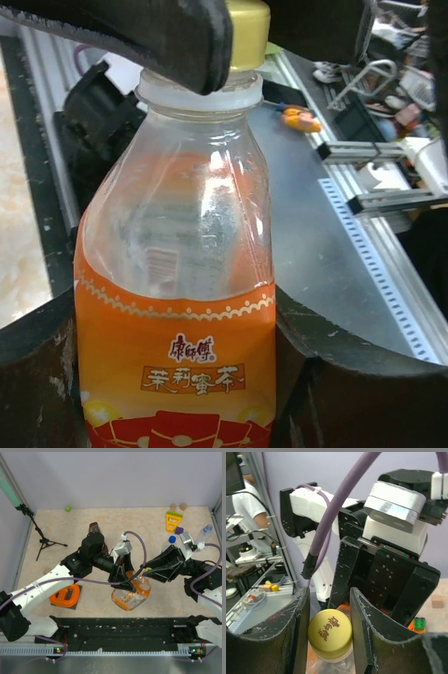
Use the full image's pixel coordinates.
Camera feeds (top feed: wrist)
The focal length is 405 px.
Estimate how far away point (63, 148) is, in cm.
52.3
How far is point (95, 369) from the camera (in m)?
0.09
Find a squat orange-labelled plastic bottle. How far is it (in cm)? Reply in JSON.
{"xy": [177, 243], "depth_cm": 9.1}
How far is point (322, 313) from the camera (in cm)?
58.3
